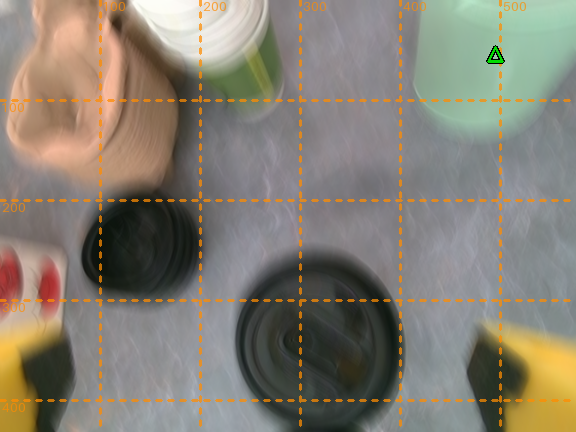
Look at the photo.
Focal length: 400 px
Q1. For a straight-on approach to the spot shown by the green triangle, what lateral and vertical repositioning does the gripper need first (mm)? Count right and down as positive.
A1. 133, -44

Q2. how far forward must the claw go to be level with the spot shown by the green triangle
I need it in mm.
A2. 178

